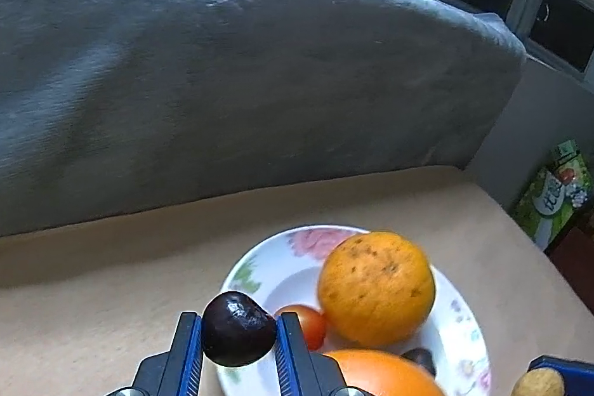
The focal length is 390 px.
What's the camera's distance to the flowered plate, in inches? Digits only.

9.2

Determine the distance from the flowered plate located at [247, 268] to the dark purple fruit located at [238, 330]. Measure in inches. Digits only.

4.7

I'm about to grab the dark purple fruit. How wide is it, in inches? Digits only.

0.9

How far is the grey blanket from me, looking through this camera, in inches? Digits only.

7.0

